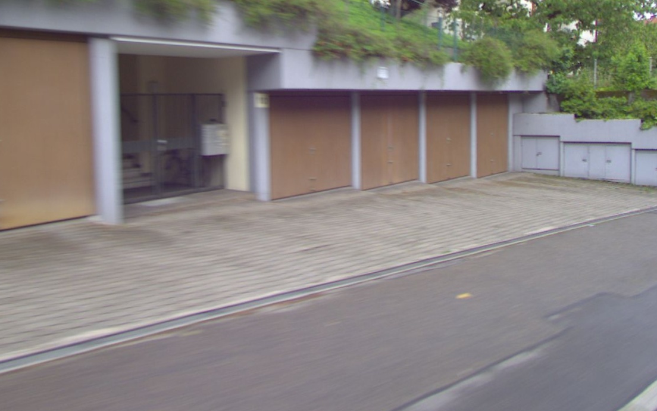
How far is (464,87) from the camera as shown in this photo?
15719mm

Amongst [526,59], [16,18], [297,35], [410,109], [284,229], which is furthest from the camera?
[526,59]

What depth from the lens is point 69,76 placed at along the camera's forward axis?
7526 millimetres

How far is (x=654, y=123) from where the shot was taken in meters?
18.2

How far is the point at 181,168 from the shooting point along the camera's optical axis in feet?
41.4

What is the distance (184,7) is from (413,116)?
8293mm

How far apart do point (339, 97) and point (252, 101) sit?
2604 mm

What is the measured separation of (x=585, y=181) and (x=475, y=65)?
5.03 metres

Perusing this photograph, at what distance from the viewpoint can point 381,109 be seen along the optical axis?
14153mm

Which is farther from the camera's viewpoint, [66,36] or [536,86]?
[536,86]

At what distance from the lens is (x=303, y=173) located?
40.0 ft

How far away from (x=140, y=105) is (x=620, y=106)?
49.0 feet

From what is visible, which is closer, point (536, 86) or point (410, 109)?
point (410, 109)

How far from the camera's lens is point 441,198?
12.7m

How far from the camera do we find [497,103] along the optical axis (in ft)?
62.8

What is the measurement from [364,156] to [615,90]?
33.7 ft

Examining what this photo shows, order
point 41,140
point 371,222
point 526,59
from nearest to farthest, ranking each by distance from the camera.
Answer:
point 41,140, point 371,222, point 526,59

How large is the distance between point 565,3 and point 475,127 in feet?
34.7

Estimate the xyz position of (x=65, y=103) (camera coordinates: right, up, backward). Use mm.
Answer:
(-3480, 1281, -7540)

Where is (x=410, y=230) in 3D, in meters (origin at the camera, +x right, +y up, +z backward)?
(1.16, -0.33, -8.64)

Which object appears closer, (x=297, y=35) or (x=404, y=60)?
(x=297, y=35)

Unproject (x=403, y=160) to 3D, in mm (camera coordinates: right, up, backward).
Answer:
(1904, 1115, -15105)

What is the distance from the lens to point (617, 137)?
741 inches
